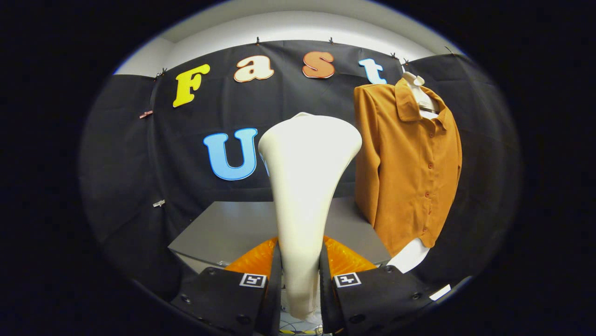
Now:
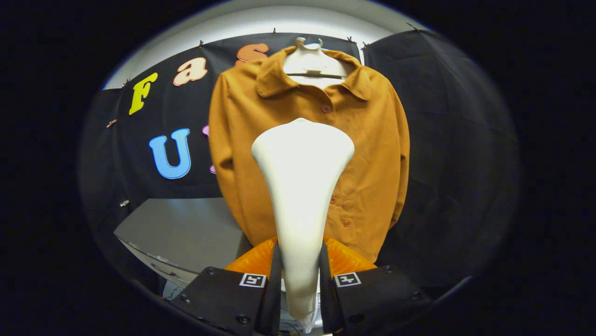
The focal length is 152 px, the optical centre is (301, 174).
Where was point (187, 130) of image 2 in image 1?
[255, 130]
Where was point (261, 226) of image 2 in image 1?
[389, 217]
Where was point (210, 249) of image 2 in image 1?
[360, 242]
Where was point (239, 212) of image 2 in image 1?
[379, 207]
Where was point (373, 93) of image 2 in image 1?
[448, 124]
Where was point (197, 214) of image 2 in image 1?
hidden
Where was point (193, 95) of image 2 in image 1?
[260, 94]
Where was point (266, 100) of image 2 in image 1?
[404, 122]
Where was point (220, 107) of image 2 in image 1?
[371, 119]
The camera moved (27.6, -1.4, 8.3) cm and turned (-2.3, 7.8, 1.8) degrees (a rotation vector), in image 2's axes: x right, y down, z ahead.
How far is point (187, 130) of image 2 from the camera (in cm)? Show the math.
In image 1: (255, 130)
Lens distortion: too large to triangulate
Depth: about 66.2 cm
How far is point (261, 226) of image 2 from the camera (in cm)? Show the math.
In image 1: (389, 217)
Lens distortion: too large to triangulate
Depth: about 29.7 cm
